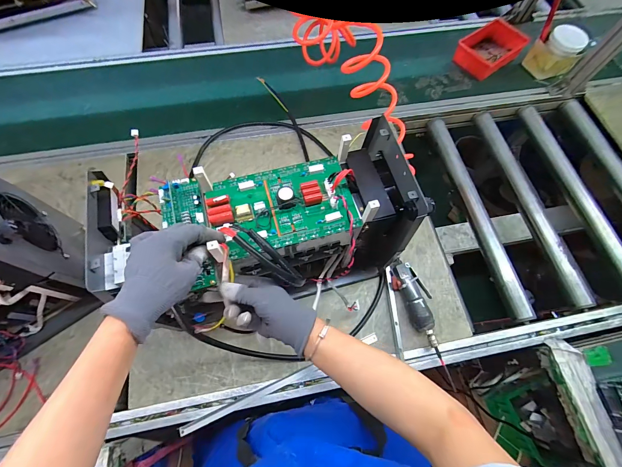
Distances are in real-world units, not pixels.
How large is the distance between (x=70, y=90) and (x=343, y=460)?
3.714ft

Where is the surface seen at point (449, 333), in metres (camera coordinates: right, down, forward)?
(0.289, 0.210, 0.615)

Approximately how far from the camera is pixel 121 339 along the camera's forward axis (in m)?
0.281

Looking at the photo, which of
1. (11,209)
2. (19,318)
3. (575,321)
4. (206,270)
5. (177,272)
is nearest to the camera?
(177,272)

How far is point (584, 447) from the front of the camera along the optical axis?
1.792ft

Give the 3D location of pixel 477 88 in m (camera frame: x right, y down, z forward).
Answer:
(0.515, -0.450, 0.913)

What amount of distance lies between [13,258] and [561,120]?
144.7cm

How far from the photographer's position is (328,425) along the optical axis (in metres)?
0.413

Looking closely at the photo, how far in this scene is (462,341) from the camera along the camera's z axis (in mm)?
615

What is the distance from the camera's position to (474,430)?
28.7cm

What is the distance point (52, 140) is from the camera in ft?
2.691

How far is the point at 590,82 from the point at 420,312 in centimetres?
104.0

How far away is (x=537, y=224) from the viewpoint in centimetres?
76.3

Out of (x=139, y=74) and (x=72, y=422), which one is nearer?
(x=72, y=422)

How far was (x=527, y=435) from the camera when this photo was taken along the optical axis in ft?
2.576

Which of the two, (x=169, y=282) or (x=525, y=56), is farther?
(x=525, y=56)

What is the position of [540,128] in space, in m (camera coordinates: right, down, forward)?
(0.684, -0.314, 0.880)

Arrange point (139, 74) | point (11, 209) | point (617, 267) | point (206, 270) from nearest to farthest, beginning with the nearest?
point (206, 270), point (11, 209), point (617, 267), point (139, 74)

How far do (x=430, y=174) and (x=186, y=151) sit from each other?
4.167ft

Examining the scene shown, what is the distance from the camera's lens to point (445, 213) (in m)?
1.554

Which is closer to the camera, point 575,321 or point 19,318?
point 19,318

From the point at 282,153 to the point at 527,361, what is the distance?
988 millimetres

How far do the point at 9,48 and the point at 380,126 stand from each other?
3.931 ft
